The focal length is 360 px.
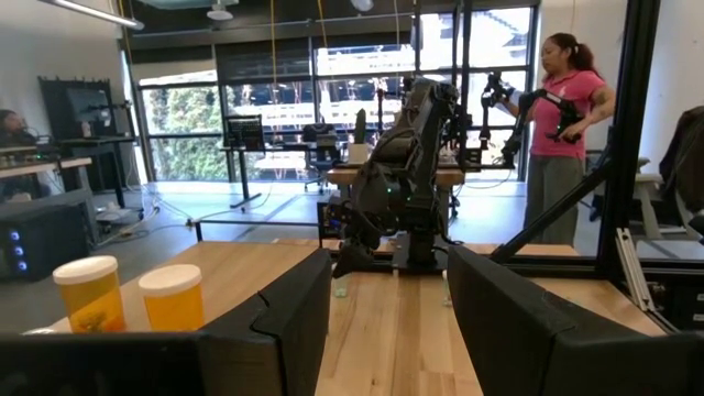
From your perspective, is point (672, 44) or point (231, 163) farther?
point (231, 163)

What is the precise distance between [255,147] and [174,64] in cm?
152.0

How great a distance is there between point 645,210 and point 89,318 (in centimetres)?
264.1

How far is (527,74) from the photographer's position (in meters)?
3.717

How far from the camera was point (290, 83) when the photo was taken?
4.054 metres

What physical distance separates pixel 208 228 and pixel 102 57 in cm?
237.7

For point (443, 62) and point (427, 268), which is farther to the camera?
point (443, 62)

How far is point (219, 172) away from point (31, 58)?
1986 mm

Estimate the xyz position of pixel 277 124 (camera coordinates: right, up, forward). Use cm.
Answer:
(-90.1, 88.4, 411.5)

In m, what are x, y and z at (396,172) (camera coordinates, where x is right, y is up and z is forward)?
(0.065, 0.047, 0.569)

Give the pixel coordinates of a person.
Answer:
[556, 121]

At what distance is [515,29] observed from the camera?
368.1cm

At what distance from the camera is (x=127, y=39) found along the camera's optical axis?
416.9cm

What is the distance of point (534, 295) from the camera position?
73 millimetres

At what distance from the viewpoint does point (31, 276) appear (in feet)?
8.373

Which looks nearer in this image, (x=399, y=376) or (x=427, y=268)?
(x=399, y=376)

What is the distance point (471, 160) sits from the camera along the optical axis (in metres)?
2.484

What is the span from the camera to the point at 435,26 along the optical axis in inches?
146.54
